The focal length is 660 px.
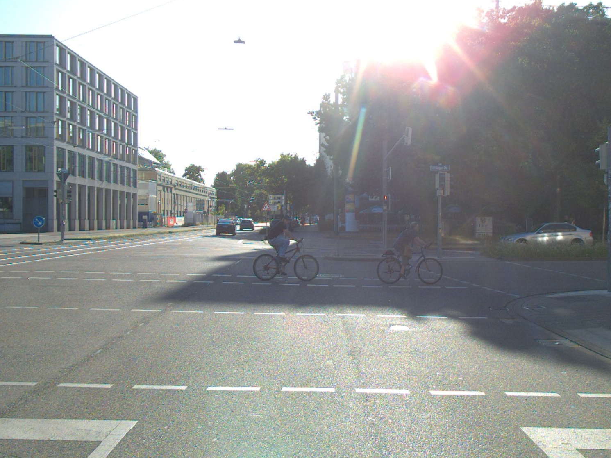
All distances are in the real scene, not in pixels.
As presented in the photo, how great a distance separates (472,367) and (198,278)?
10.9m

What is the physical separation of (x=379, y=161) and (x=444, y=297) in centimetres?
3198

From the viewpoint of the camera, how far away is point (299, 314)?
1138 centimetres

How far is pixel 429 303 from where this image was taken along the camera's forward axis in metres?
13.1

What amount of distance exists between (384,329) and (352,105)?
41.6 meters

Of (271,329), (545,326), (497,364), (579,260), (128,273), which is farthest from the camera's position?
(579,260)

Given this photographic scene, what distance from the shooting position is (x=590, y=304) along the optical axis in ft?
39.8

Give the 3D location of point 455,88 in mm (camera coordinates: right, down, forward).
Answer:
(10053, -9026, 43984)

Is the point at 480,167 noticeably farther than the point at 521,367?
Yes

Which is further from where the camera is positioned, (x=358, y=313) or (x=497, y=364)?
(x=358, y=313)

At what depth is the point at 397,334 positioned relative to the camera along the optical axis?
9.50 metres

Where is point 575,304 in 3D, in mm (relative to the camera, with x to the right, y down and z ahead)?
(5078, 1348, 12259)

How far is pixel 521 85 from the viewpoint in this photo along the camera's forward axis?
42.0 metres

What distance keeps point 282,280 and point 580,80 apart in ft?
103

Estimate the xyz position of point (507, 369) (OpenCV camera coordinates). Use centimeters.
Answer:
(223, 148, 724)

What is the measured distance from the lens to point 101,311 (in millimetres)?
11161

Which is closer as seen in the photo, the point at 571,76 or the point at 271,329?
the point at 271,329

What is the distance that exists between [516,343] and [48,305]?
311 inches

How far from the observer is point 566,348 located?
8585 mm

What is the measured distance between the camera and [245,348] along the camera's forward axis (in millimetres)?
8332

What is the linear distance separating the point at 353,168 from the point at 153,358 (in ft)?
140

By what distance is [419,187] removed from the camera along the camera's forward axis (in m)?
44.4

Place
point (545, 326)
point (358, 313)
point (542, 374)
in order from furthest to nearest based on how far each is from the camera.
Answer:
point (358, 313) → point (545, 326) → point (542, 374)
